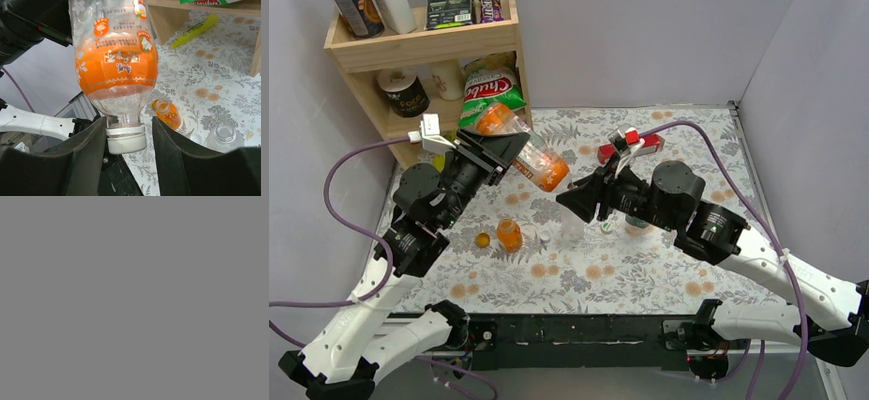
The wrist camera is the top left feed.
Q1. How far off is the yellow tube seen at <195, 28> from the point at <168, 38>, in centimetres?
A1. Best guess: 12 centimetres.

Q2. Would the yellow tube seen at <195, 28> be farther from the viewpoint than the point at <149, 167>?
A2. yes

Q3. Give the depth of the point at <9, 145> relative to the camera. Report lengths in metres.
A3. I'd say 0.84 metres.

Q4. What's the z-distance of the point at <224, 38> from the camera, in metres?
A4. Maybe 0.60 metres.

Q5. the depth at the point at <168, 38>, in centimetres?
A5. I'd say 73 centimetres.

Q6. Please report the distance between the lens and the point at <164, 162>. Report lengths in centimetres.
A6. It's roughly 9 centimetres from the lens.

